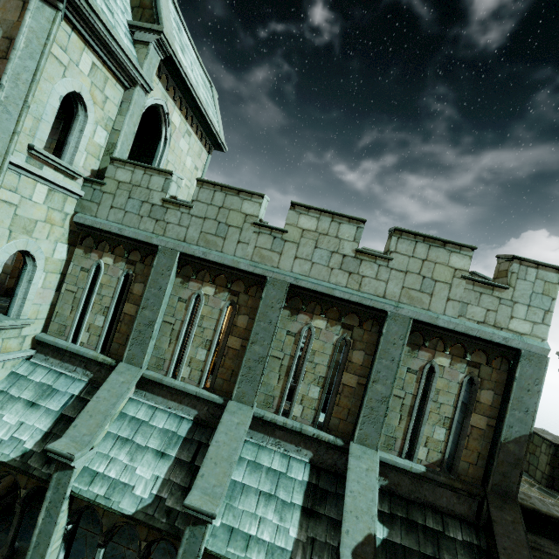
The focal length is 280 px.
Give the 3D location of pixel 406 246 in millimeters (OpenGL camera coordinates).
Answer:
(3268, 842, -7188)

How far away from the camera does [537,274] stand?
6.82 m

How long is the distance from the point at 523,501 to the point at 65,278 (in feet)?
44.6

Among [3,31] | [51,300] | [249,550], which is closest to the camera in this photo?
[249,550]

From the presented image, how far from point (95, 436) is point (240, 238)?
580 cm

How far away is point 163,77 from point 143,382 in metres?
10.6

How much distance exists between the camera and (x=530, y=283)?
6.82 m

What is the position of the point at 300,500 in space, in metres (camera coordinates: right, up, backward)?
(0.50, -5.10, -6.47)

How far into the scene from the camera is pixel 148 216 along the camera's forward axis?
8.00 metres

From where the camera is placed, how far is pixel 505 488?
254 inches

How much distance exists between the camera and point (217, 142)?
48.1 feet

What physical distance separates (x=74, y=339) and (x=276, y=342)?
6.00 meters

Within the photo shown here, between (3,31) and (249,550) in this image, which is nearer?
(249,550)

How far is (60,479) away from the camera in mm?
6188

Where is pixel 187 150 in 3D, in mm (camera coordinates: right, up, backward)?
(-4325, 6046, -13117)

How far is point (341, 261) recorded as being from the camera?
7320mm

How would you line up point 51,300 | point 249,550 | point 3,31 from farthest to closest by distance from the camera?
point 51,300
point 3,31
point 249,550

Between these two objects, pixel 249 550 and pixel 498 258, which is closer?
pixel 249 550

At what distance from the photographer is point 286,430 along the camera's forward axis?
718 cm

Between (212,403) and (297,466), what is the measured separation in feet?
8.64

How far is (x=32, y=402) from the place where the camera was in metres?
7.29

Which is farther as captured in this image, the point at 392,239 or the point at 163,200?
the point at 163,200

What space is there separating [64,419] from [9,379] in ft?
7.00
